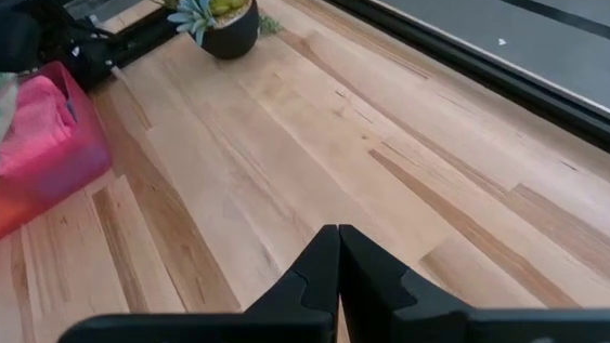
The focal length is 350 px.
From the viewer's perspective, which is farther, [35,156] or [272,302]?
[35,156]

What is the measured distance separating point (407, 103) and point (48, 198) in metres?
0.425

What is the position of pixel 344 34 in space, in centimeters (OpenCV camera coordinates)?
(5.2, -18.5, 47.5)

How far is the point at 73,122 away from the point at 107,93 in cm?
15.7

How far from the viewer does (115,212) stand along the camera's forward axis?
38.8 cm

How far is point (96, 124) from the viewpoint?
1.516 feet

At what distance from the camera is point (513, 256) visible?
0.264 meters

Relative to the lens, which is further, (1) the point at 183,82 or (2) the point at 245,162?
(1) the point at 183,82

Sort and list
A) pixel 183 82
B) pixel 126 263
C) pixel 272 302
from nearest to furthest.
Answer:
pixel 272 302
pixel 126 263
pixel 183 82

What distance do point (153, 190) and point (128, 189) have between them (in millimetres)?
35

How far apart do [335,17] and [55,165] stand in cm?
40.0

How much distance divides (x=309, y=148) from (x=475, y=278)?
19.9 cm

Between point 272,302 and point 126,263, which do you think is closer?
point 272,302

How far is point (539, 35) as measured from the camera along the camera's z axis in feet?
5.470

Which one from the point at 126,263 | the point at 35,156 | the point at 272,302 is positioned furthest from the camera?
the point at 35,156

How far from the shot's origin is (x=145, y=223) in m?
0.369

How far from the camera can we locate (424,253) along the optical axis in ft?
0.925

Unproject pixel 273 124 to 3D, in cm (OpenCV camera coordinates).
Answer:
(-3.6, -5.4, 40.8)

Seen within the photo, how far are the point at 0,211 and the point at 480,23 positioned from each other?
205.9cm

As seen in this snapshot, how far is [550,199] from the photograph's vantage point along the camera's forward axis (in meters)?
0.283

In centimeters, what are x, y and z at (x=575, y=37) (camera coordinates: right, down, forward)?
(124.6, -61.8, 160.2)

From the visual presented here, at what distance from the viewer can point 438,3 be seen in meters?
1.992

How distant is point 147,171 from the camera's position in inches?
16.26
